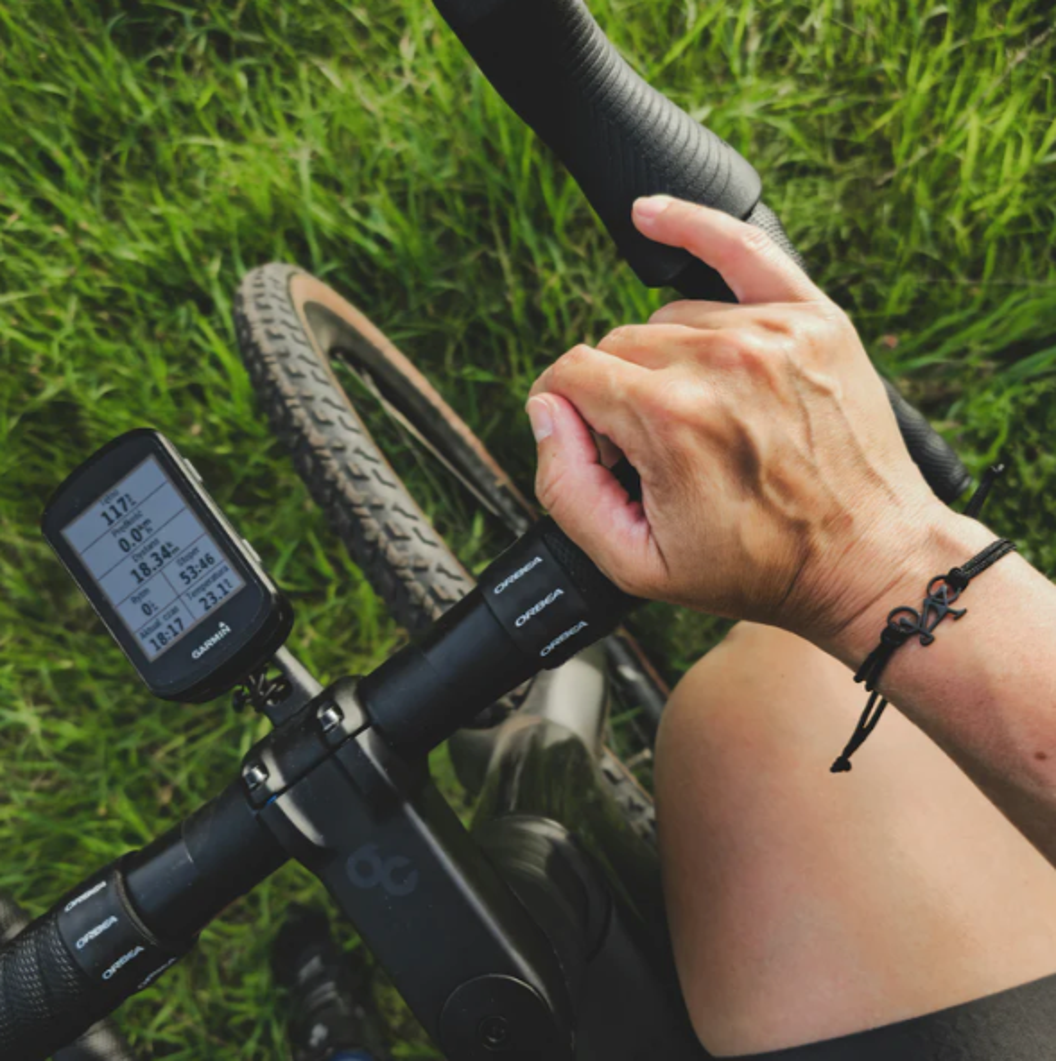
Q: In this picture, how far from the camera is the bracelet located at (920, 622)?
A: Around 15.3 inches.
Q: Check the length of the bracelet located at (920, 622).
A: Around 4.0 inches.
Q: I'm wondering whether the garmin bike computer located at (164, 569) is less wide than 1 inch.
A: Nope.
